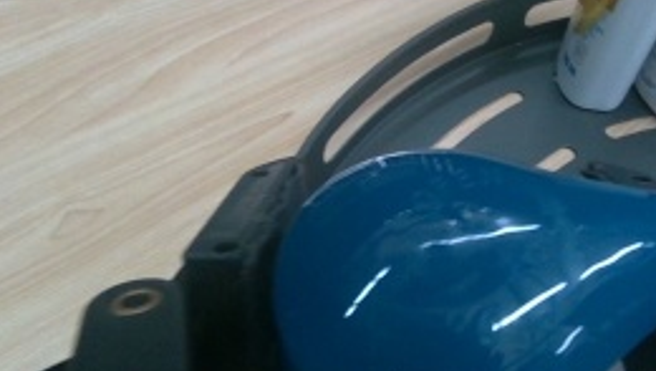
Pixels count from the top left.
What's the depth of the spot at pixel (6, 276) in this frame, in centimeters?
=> Around 22.6 centimeters.
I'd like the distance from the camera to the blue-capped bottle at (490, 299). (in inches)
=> Around 2.7 inches.
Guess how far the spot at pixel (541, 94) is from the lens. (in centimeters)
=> Around 26.4 centimeters.
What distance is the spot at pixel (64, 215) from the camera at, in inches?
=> Around 9.5 inches.
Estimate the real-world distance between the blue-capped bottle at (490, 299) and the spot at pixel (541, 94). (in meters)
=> Around 0.222 meters.
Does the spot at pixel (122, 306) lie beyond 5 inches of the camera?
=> No.
